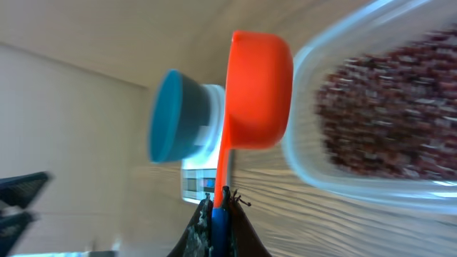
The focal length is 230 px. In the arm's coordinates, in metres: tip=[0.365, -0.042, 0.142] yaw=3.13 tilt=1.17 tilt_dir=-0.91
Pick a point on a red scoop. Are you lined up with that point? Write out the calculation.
Red scoop: pixel (258, 90)
Where the gripper would land, going straight down: (393, 216)
Gap right in the image ≈ 0.019 m (as if seen from straight overhead; perspective puts the point's pixel left of the landing spot)
Gap up in the image ≈ 0.048 m
Image right, in the arm's axes = (cos(yaw), sin(yaw)) = (cos(3.13), sin(3.13)) = (-1.000, 0.012)
Image up, in the arm's axes = (-sin(yaw), cos(yaw)) = (-0.012, -1.000)
Move = gap right × image right + gap up × image up = 0.019 × (-1.000, 0.012) + 0.048 × (-0.012, -1.000) = (-0.020, -0.048) m
New position = tip + move = (0.365, -0.042) + (-0.020, -0.048) = (0.345, -0.090) m
Distance to move = √((-0.020)² + (-0.048)²) = 0.052 m
Lined up (within 0.02 m)? 0.052 ≥ 0.02, so no
